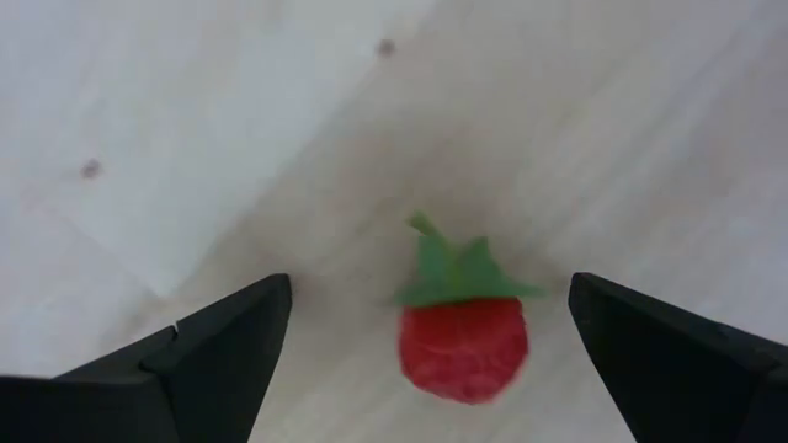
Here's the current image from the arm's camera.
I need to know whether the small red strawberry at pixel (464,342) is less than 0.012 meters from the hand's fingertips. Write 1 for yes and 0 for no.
0

